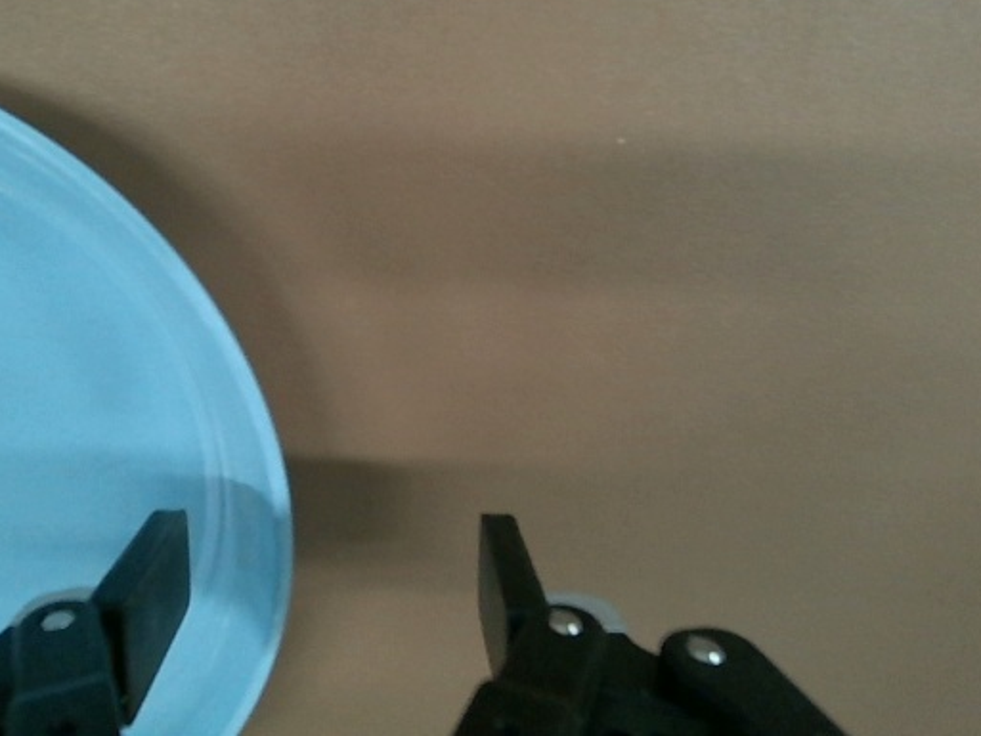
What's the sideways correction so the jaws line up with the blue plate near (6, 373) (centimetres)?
7.3 to the left
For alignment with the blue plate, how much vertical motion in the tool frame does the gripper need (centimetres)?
3.9 up
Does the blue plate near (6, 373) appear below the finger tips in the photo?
no
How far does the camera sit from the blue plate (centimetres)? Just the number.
16.3
